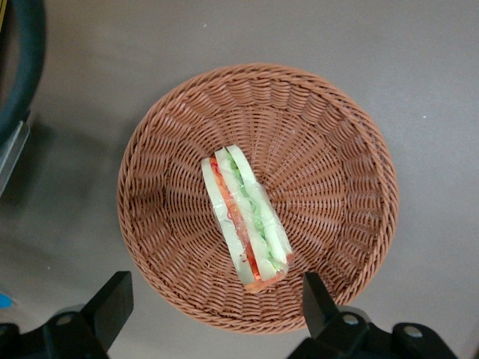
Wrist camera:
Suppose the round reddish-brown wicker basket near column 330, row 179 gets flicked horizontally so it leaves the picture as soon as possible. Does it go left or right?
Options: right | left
right

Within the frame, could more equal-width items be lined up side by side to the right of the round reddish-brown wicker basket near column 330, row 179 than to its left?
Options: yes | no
no

